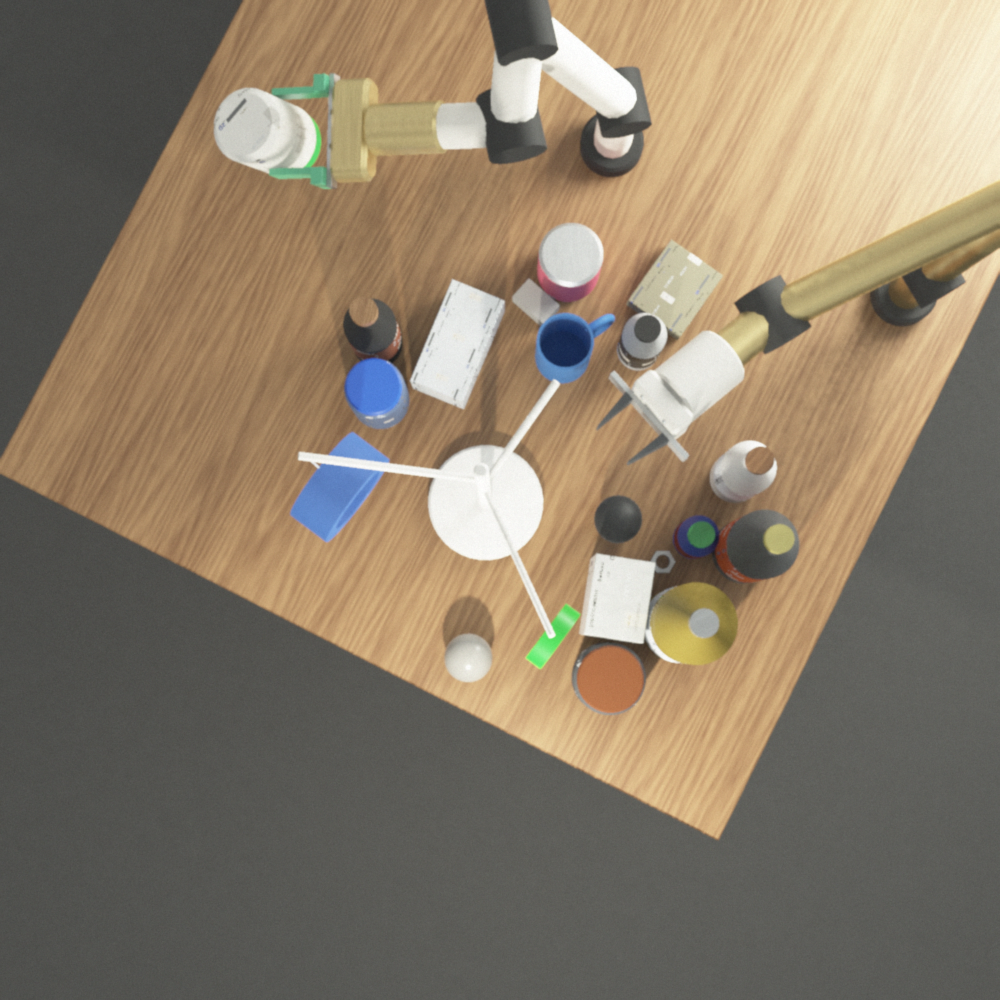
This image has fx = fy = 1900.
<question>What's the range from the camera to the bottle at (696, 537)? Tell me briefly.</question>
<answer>The bottle at (696, 537) sits about 216 centimetres away.</answer>
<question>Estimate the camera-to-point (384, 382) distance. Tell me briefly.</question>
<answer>Estimated at 214 centimetres.</answer>
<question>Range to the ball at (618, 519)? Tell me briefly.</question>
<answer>221 centimetres, roughly.</answer>
